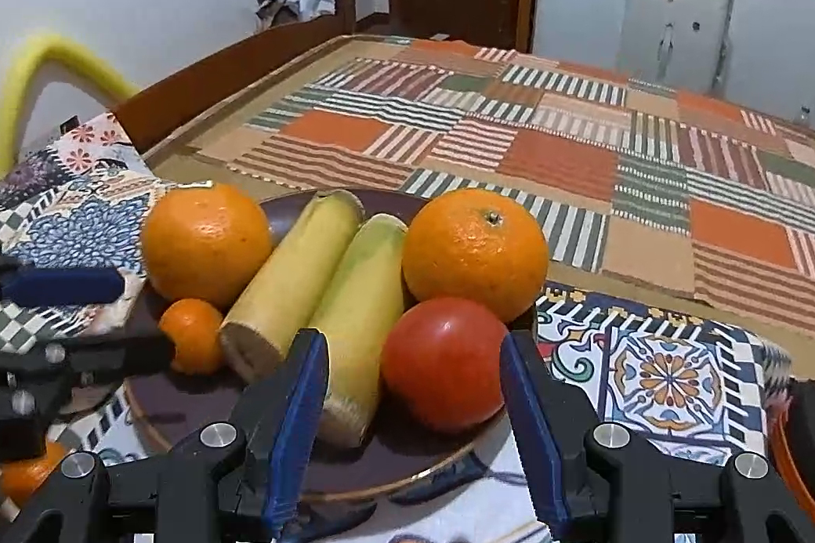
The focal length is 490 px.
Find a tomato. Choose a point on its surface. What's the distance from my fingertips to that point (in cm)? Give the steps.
Where the fingertips would meet: pixel (413, 360), depth ≈ 12.9 cm
Tomato: pixel (446, 363), depth ≈ 15.4 cm
Forward = object depth - fingertip depth = 15.4 - 12.9 = 2.5 cm
Right of the fingertips ≈ 1.1 cm
Down from the fingertips ≈ 0.8 cm
Straight-line distance = sqrt(forward^2 + right^2 + down^2) = sqrt(2.5^2 + 1.1^2 + 0.8^2) = 2.8 cm
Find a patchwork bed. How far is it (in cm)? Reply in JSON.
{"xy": [581, 154], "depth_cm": 76.5}
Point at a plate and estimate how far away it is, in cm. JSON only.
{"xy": [393, 460], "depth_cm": 15.9}
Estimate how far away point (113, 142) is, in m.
0.67
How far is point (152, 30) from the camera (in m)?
1.35
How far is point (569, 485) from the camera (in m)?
0.07
